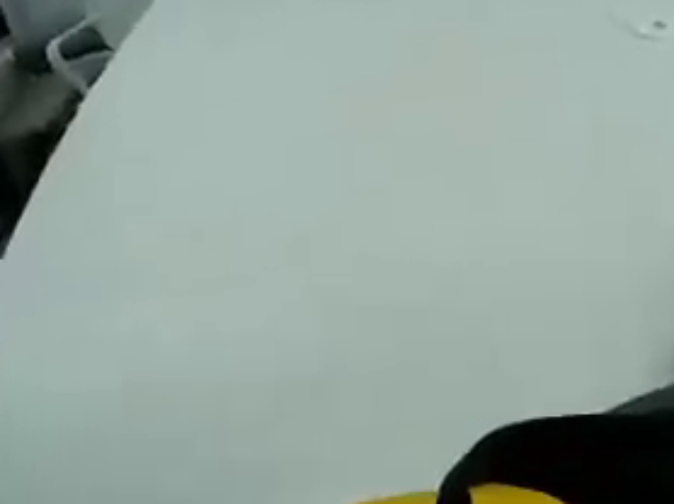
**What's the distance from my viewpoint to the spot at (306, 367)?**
17.4 cm

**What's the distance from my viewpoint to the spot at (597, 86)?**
25.9 cm

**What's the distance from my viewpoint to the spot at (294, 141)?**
27.9 cm

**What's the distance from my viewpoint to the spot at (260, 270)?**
21.4 cm

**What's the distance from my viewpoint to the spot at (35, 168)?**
184.6 cm

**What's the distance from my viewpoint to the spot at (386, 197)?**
22.6 cm

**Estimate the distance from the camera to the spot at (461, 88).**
28.3 cm

